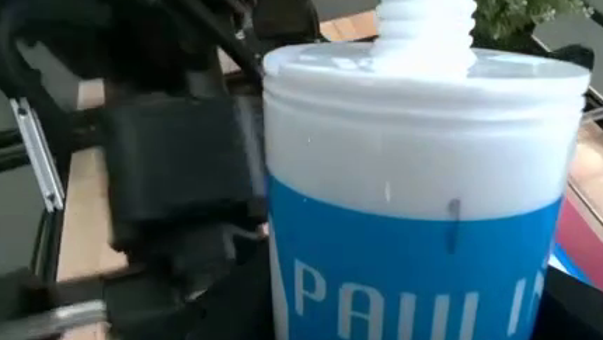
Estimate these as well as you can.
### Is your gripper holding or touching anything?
It looks close to the blue and white container, but I can't tell whether it is touching it.

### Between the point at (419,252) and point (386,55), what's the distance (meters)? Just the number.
0.028

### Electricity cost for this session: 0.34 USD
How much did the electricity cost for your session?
0.34 USD

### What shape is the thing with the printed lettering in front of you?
Cylindrical, with a narrow threaded neck

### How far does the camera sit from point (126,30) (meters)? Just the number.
0.174

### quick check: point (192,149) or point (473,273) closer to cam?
point (473,273)

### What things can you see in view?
A blue and white container, black equipment, green leaves

